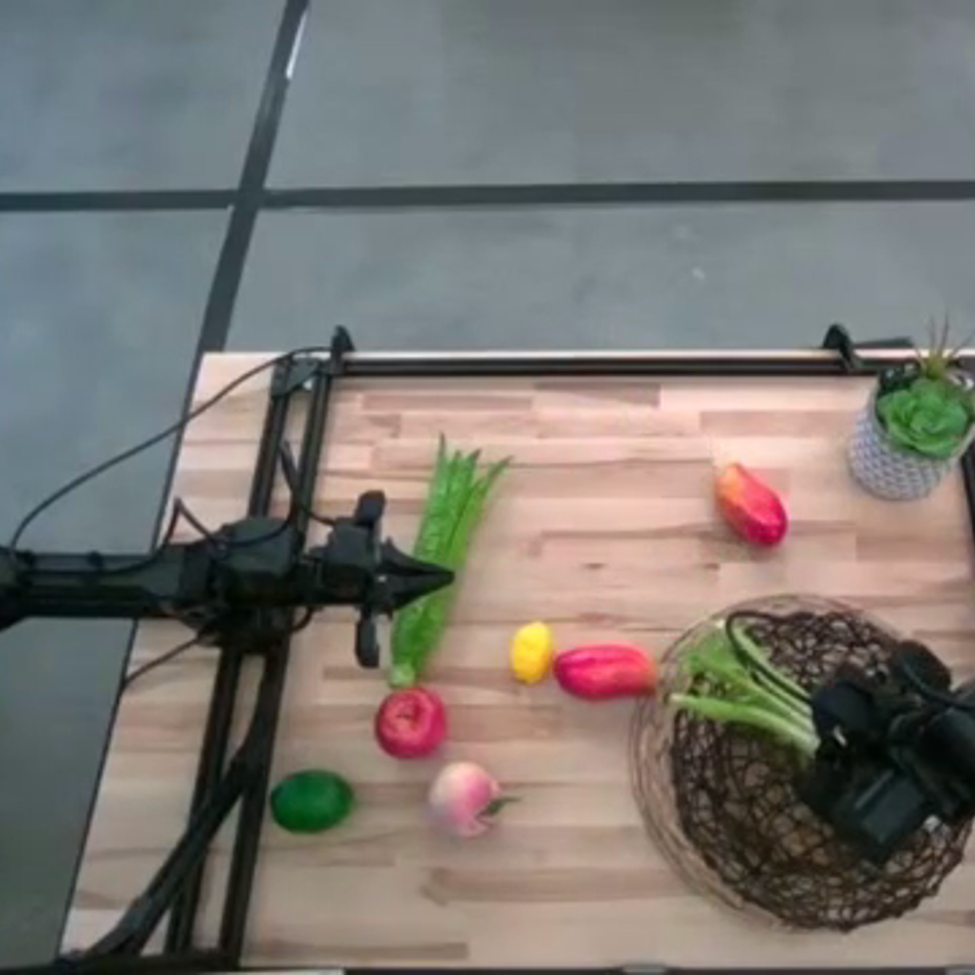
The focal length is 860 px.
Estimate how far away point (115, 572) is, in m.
0.850
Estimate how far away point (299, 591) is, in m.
0.881
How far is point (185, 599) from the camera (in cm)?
85.0
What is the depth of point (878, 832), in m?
0.657
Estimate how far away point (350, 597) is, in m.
0.896
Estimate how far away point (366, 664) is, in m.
0.882
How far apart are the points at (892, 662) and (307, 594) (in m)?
0.584
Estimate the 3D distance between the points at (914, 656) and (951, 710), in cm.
18.0
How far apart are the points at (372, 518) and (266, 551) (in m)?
0.136
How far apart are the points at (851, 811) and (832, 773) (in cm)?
9.2
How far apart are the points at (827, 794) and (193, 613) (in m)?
0.638
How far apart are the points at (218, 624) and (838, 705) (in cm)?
64.0
